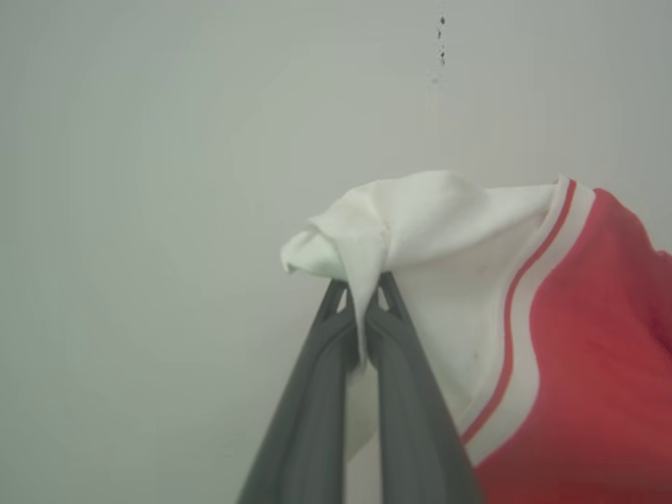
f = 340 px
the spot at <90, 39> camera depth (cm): 32.9
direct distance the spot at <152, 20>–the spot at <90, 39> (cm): 5.9
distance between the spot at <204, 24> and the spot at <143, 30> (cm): 5.6
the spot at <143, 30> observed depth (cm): 33.2
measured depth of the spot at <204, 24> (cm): 35.0
